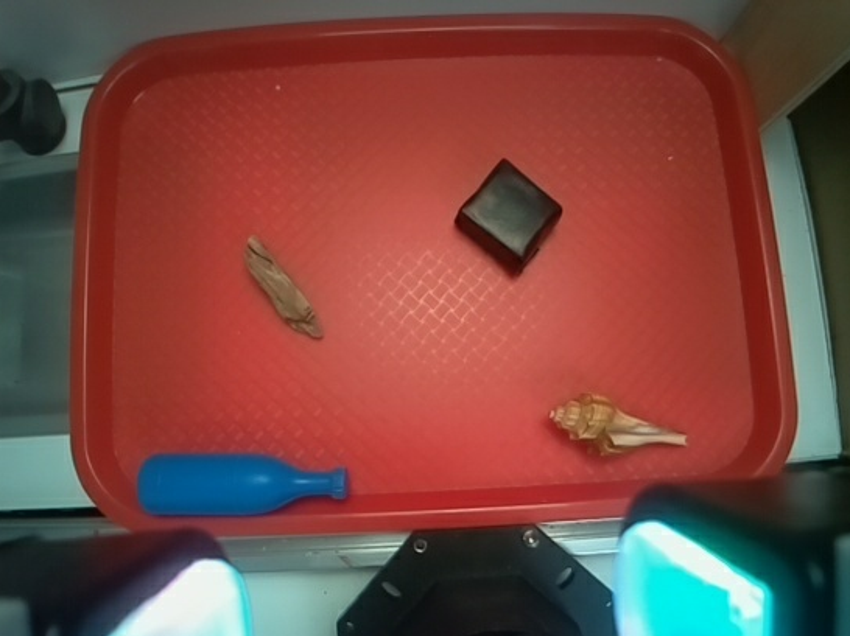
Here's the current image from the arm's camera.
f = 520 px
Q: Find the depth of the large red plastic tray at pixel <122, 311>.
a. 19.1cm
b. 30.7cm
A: b
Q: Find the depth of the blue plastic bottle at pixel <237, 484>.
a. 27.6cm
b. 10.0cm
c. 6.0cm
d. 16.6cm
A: a
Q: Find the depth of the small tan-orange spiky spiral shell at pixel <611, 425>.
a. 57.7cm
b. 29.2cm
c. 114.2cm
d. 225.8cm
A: b
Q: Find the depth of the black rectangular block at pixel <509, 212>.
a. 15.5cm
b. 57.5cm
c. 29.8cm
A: c
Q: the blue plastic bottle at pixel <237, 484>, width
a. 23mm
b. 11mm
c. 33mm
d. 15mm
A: c
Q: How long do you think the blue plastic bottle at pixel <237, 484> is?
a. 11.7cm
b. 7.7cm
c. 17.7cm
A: a
